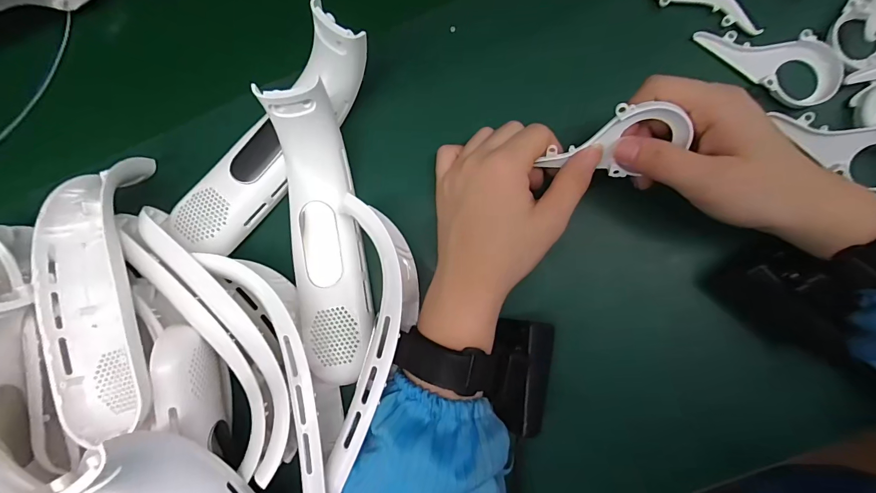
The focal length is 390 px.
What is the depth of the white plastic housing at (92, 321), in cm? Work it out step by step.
Edges: (94, 174), (87, 448)
Actual size ≈ 18.4 cm
Size in pixels = √((94 − 87)² + (448 − 174)²) = 274 px
Depth = focal length × actual size ÷ size in pixels = 390 × 18.4 ÷ 274 = 26.2 cm
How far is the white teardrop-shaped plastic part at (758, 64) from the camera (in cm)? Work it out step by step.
Edges: (702, 31), (808, 106)
Actual size ≈ 8.7 cm
Size in pixels = √((808 − 702)² + (106 − 31)²) = 130 px
Depth = focal length × actual size ÷ size in pixels = 390 × 8.7 ÷ 130 = 26.1 cm
